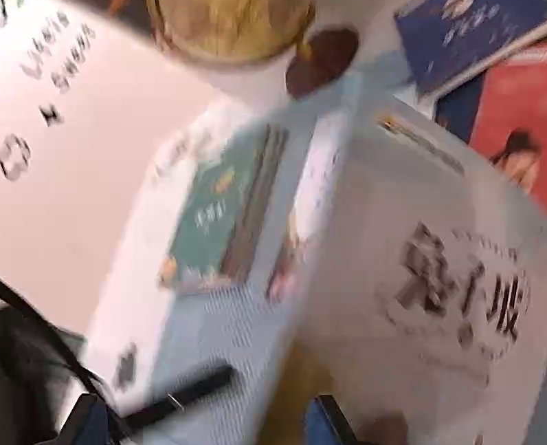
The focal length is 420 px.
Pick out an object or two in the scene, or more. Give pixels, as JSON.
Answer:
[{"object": "white book", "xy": [460, 289]}]

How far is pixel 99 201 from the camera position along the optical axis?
175.9cm

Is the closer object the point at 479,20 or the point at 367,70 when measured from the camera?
the point at 479,20

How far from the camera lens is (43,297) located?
61.32 inches

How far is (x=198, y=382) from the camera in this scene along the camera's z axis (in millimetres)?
207

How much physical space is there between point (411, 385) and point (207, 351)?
35.6 centimetres

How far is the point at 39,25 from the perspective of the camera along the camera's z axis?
1718 millimetres

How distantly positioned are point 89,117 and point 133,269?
127.6cm

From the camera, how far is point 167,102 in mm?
2073

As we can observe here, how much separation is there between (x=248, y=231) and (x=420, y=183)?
1.144 feet

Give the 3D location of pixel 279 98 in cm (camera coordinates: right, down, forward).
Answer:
(1.3, -19.2, 63.7)

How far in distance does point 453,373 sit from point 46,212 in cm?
177.7

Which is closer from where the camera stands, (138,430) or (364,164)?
(364,164)

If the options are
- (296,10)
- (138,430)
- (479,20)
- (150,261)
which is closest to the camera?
(138,430)

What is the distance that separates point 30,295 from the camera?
1.524 metres

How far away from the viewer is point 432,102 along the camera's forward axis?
13.86 inches

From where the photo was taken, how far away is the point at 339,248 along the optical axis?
137mm

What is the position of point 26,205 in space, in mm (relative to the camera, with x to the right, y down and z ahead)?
(-1011, -103, 1558)
